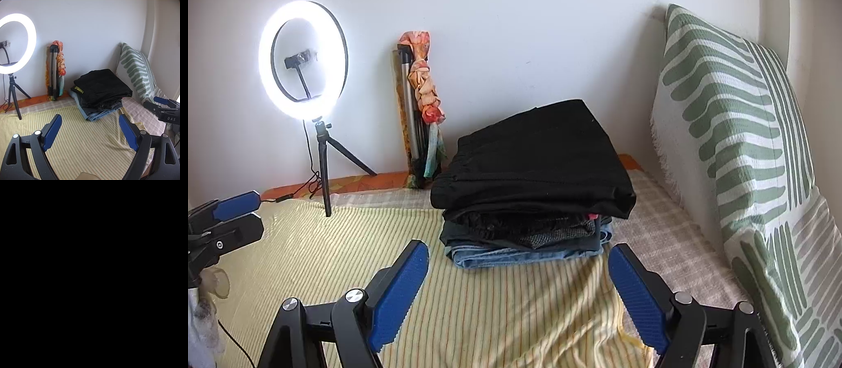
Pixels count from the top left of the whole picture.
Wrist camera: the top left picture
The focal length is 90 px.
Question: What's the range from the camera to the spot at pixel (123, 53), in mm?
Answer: 648

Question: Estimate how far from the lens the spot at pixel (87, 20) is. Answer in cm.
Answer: 39.6

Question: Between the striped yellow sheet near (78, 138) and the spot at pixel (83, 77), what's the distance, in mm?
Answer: 313

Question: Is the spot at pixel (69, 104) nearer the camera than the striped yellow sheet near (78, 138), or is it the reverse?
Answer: striped yellow sheet near (78, 138)

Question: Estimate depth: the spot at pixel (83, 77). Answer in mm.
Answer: 465

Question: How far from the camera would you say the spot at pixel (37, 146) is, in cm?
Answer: 4.9

